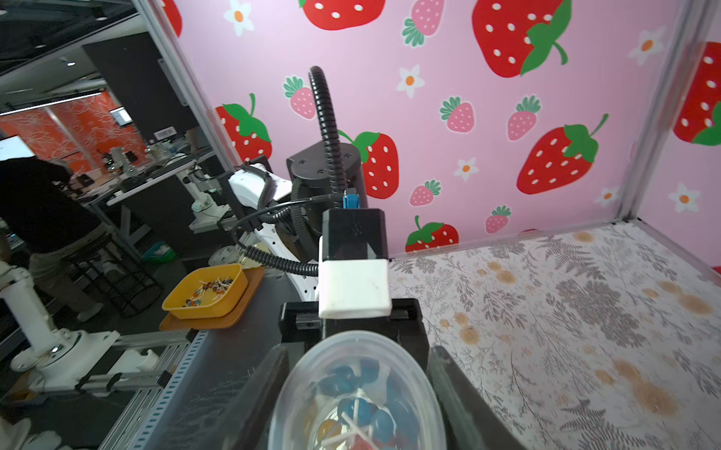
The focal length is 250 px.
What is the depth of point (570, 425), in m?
0.392
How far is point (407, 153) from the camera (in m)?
0.663
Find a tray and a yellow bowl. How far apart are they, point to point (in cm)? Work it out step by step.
Tray: at (171, 322), depth ≈ 80.0 cm
Yellow bowl: at (211, 308), depth ≈ 72.7 cm
Offset across the image ≈ 18.2 cm
Depth offset = 80.0 - 72.7 = 7.3 cm
Straight-line distance = √(offset across the image² + depth offset²) = √(18.2² + 7.3²) = 19.6 cm
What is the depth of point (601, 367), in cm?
43.9
